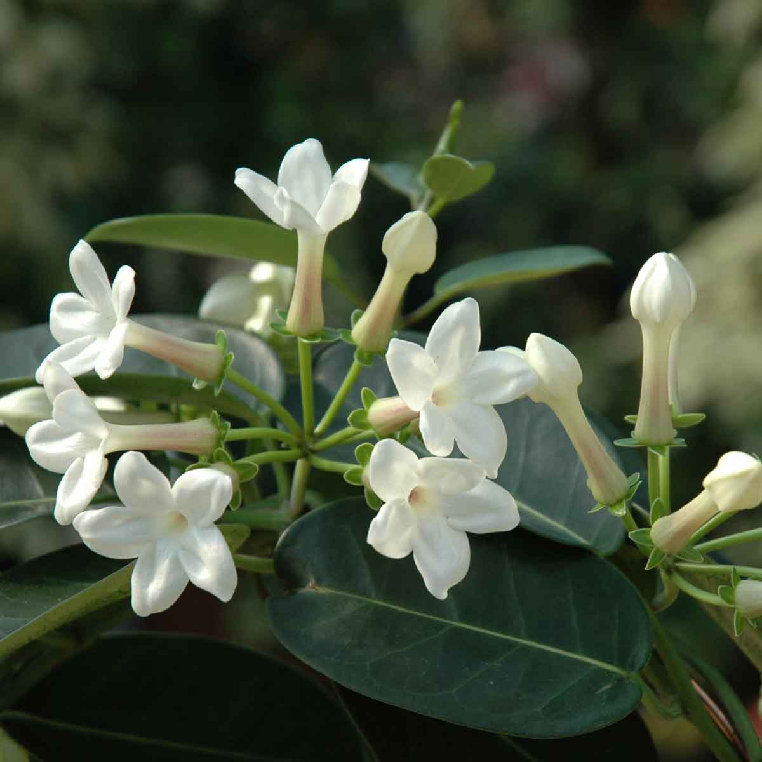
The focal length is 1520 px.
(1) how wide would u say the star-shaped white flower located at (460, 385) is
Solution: Roughly 4.0 cm.
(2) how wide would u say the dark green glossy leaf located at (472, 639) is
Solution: Roughly 4.8 cm.
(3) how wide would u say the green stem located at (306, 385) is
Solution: Roughly 0.3 cm.
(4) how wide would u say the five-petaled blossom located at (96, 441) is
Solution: Roughly 4.6 cm.
